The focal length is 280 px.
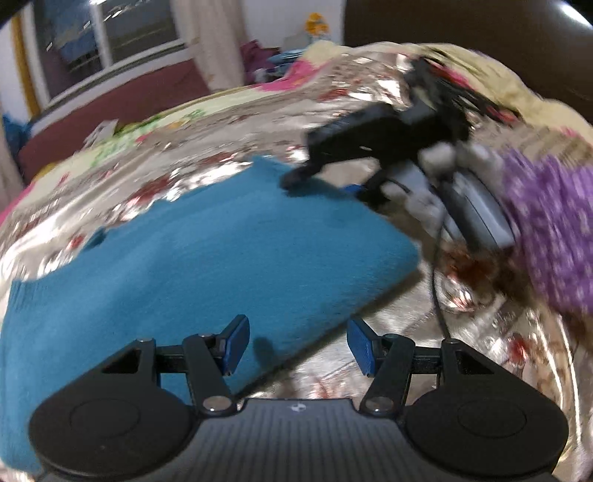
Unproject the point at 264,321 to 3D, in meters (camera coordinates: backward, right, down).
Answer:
(-0.186, -0.024, 0.044)

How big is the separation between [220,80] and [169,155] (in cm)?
147.3

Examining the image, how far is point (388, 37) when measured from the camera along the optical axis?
2.840ft

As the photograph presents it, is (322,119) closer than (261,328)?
No

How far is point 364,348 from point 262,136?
509 mm

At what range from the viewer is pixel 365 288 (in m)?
0.206

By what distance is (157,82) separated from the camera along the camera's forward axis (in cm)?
145.5

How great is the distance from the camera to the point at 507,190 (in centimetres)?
15.3

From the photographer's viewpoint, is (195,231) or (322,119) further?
(322,119)

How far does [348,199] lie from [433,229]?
9.0 cm

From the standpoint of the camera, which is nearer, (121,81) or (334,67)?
(334,67)

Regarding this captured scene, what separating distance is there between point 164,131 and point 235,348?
83.7cm

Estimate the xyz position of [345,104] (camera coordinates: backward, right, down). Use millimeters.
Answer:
(-600, 116, -378)

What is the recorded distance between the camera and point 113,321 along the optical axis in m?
0.176

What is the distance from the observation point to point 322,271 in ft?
0.692

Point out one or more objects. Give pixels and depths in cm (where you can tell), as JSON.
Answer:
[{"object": "purple sleeve", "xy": [548, 230]}, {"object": "cable", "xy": [433, 281]}, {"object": "blue fuzzy sweater", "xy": [208, 256], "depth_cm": 22.3}, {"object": "shiny flowered bedspread", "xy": [349, 92], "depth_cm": 66.8}]

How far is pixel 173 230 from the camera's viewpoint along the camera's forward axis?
0.244m

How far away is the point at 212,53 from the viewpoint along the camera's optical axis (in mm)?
1461
